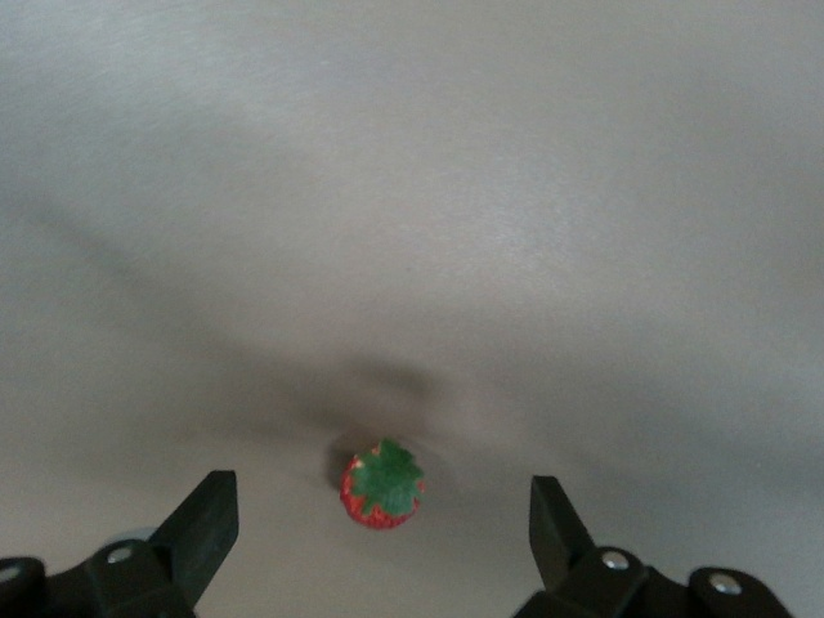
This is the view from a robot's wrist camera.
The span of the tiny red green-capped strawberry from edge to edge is 30 millimetres.
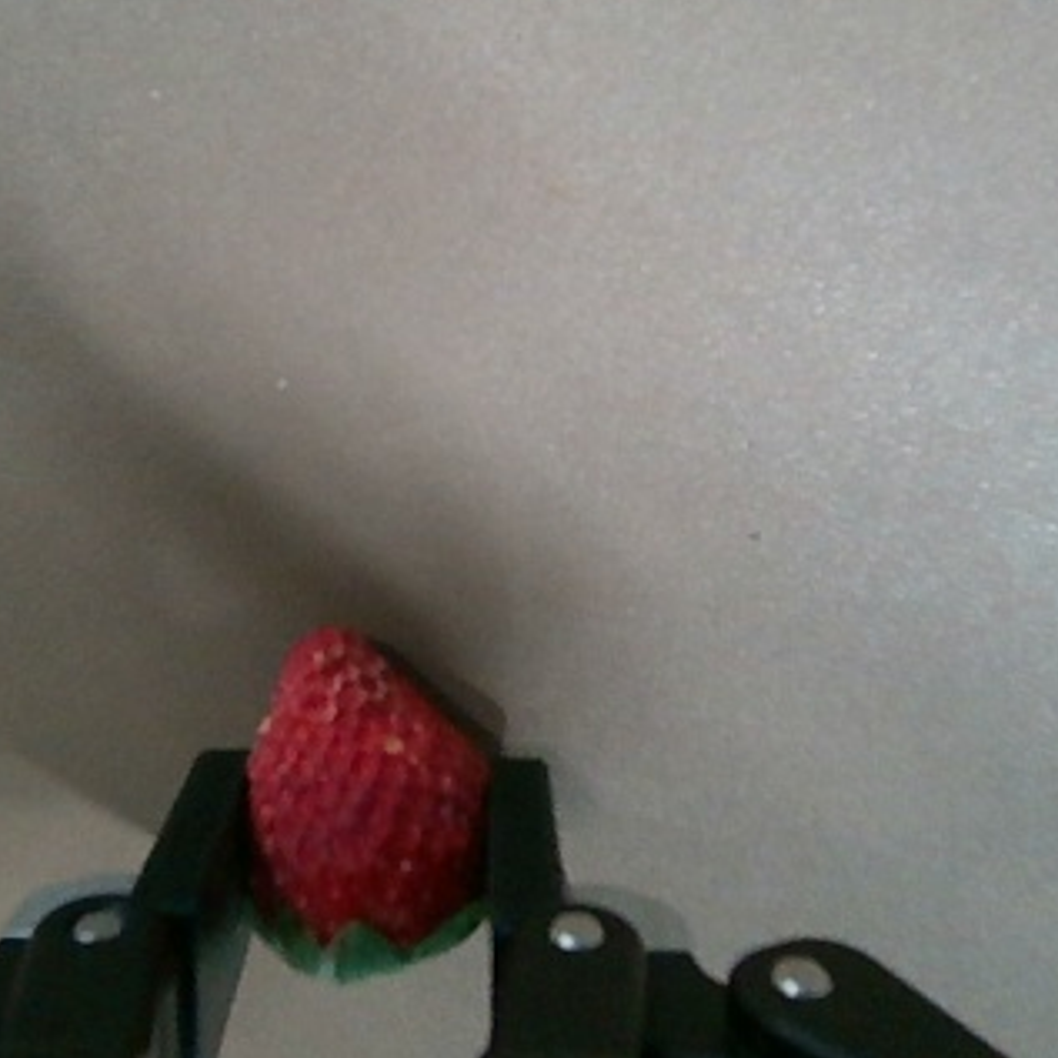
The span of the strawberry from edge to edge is 28 millimetres.
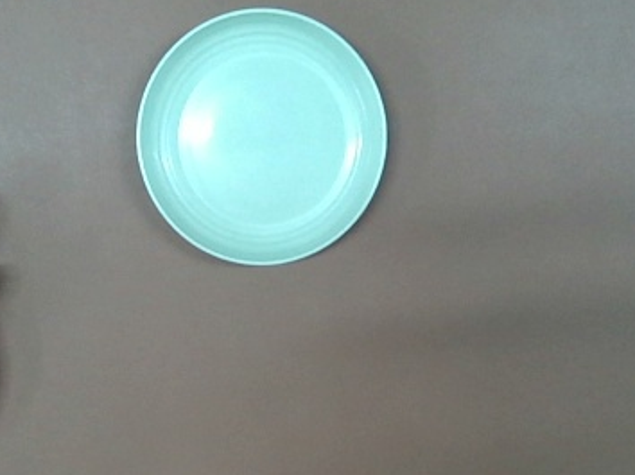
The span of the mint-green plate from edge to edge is 202 millimetres.
